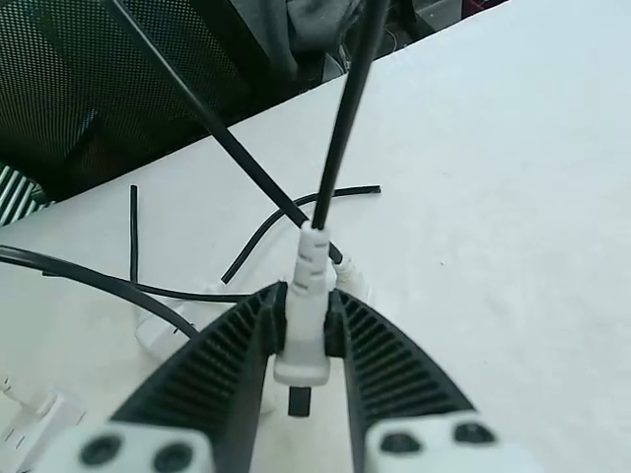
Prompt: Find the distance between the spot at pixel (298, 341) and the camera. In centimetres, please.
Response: I'd estimate 12 cm.

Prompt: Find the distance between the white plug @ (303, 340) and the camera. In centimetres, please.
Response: I'd estimate 12 cm.

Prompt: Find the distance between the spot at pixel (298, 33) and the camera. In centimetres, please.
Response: I'd estimate 50 cm.

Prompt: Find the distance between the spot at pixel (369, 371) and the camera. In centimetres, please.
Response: I'd estimate 10 cm.

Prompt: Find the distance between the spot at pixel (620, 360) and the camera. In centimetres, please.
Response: I'd estimate 18 cm.

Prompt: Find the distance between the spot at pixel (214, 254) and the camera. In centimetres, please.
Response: I'd estimate 30 cm.

